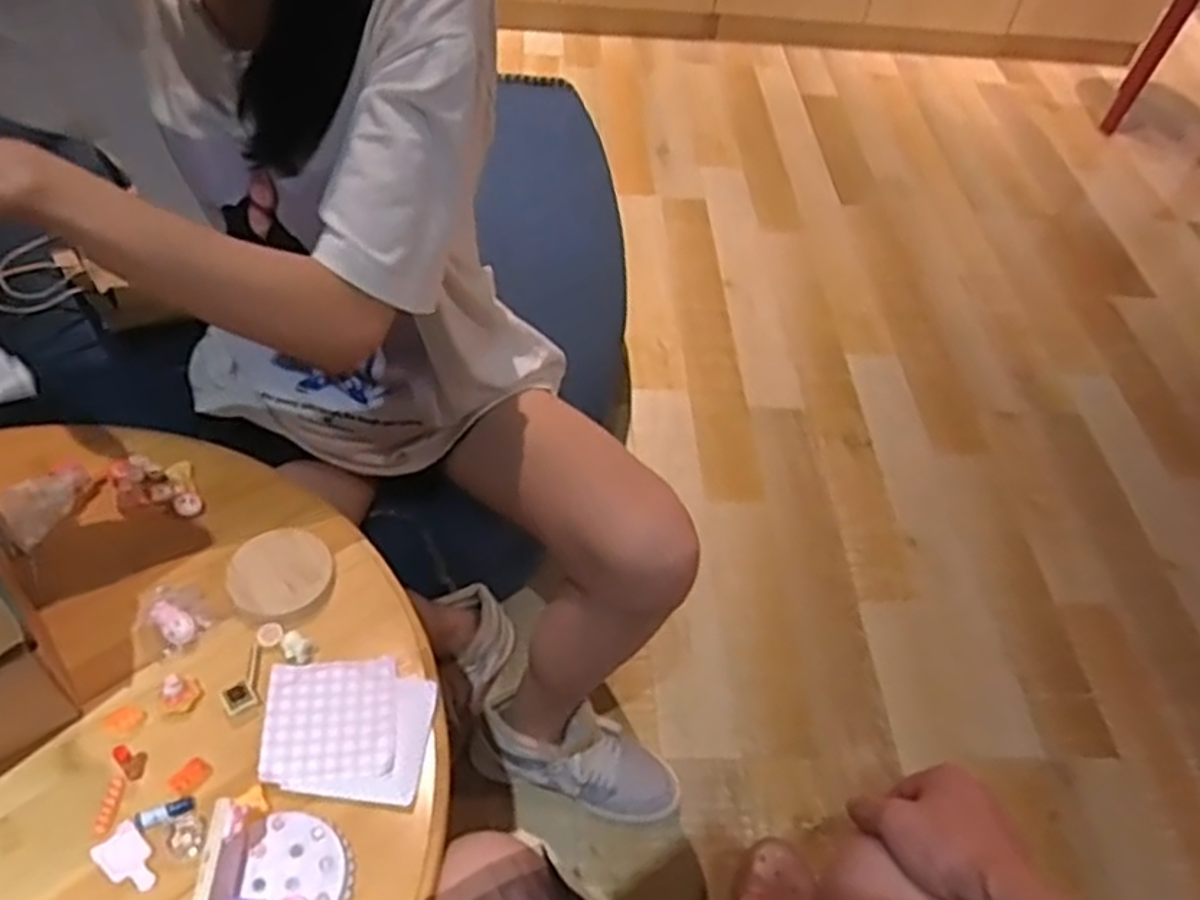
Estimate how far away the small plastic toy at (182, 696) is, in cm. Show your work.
Endpoints: (161, 694), (203, 694)
Real size: about 2.6 cm
Apparent size = 203 - 161 = 42 px
Focal length: about 900 px
Distance = focal length * real size / apparent size = 900 * 2.6 / 42 = 55.7 cm
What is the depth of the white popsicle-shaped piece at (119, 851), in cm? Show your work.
Endpoints: (107, 837), (152, 888)
Real size: about 3.7 cm
Apparent size = sqrt((152 - 107)^2 + (888 - 837)^2) = 68 px
Distance = focal length * real size / apparent size = 900 * 3.7 / 68 = 49.0 cm
